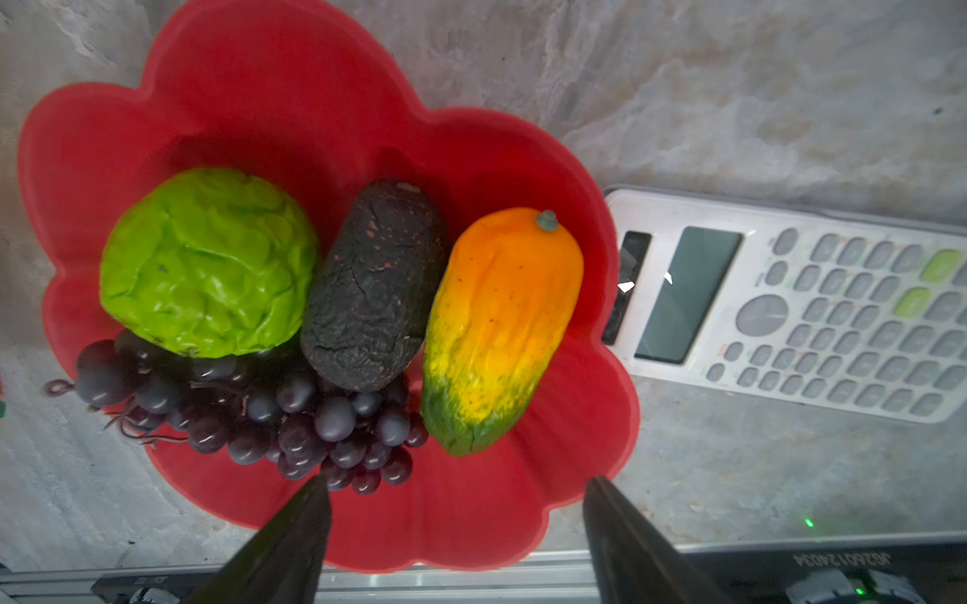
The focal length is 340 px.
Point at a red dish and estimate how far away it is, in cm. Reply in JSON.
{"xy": [470, 513], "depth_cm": 18.8}
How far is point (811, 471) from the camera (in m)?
0.190
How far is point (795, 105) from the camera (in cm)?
12.2
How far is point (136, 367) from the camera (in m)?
0.138
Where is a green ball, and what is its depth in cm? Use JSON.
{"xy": [209, 260], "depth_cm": 10.8}
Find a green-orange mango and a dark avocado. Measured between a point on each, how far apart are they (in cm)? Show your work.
Green-orange mango: pixel (497, 323), depth: about 10.6 cm
Dark avocado: pixel (374, 287), depth: about 11.9 cm
Difference across the image: about 4.3 cm
Depth difference = 11.9 - 10.6 = 1.3 cm
Distance = sqrt(difference across the image^2 + depth difference^2) = sqrt(4.3^2 + 1.3^2) = 4.5 cm
